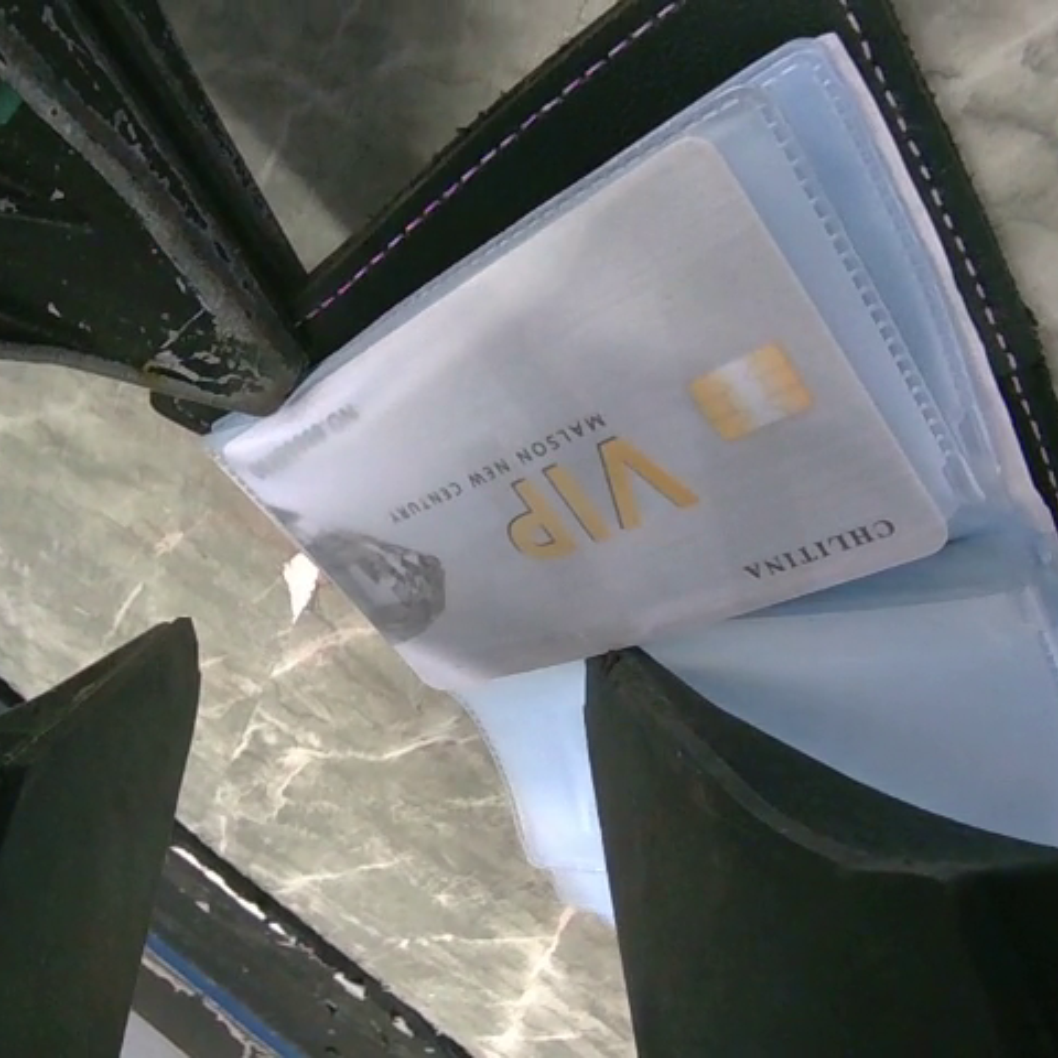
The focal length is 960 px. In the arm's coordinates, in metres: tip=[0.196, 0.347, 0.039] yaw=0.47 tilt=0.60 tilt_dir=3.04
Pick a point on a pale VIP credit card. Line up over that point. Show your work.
Pale VIP credit card: pixel (594, 463)
Spot straight below the gripper: (390, 637)
Offset right in the picture ≈ 0.032 m
Offset up in the picture ≈ 0.041 m
Picture right, in the arm's axes = (cos(yaw), sin(yaw)) = (cos(0.47), sin(0.47)) = (0.892, 0.453)
Picture up, in the arm's axes = (-sin(yaw), cos(yaw)) = (-0.453, 0.892)
Move = offset right · picture right + offset up · picture up = 0.032 · (0.892, 0.453) + 0.041 · (-0.453, 0.892) = (0.010, 0.051) m
Target = tip + move = (0.196, 0.347) + (0.010, 0.051) = (0.206, 0.398) m
Length of the move = √(0.010² + 0.051²) = 0.052 m
Already lined up (within 0.02 m)? 0.052 ≥ 0.02, so no
